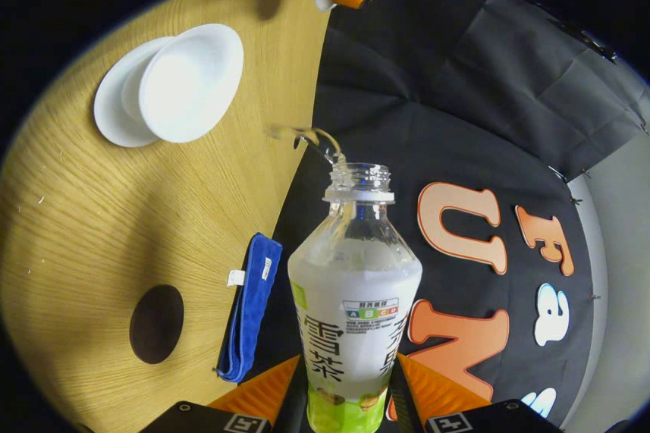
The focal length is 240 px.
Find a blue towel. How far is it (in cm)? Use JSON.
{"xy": [234, 348], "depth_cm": 40.1}
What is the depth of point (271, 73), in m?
0.27
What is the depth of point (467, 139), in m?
0.71
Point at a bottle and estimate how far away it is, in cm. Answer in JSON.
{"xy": [353, 265], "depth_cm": 8.4}
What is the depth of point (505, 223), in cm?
65.4
